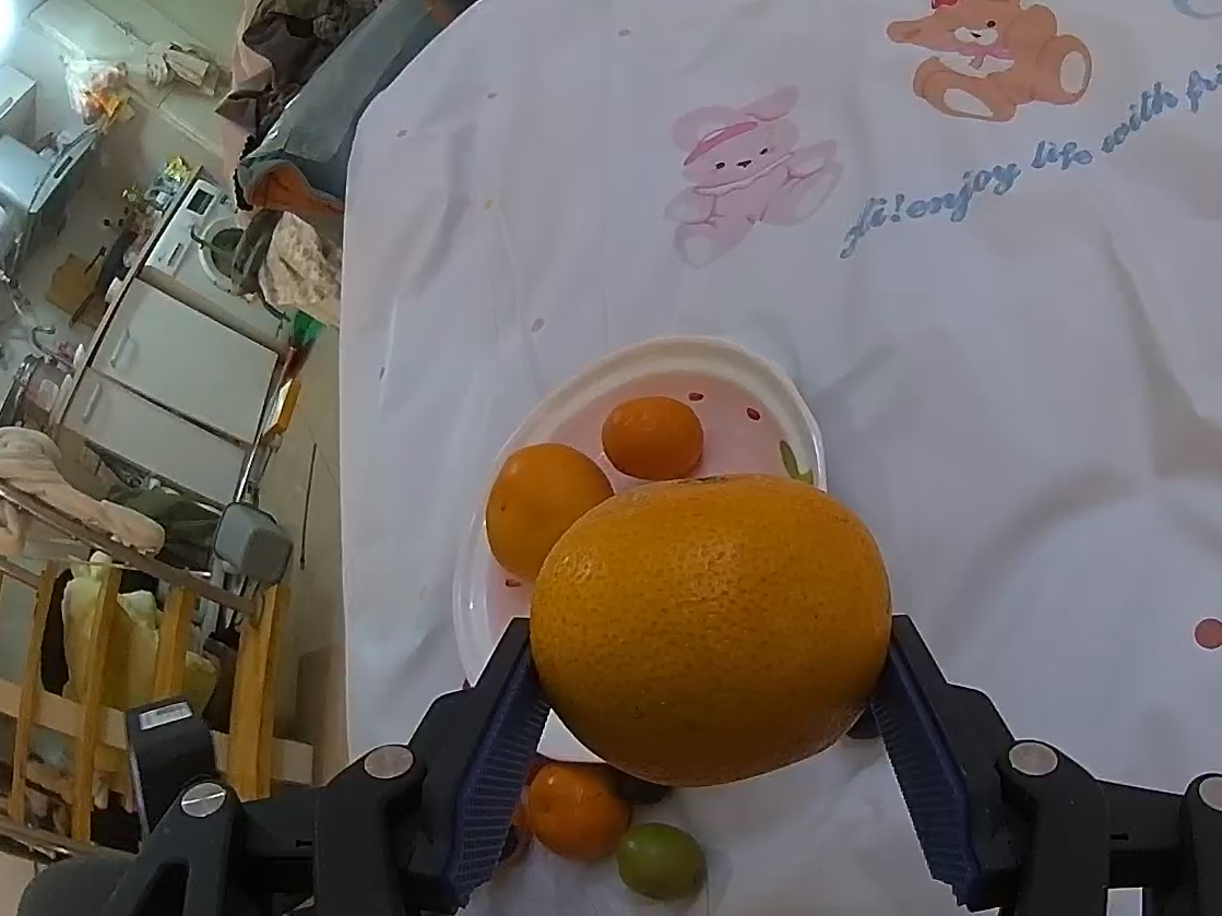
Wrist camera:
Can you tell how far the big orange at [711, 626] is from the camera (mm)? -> 94 mm.
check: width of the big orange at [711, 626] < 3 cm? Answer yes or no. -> No.
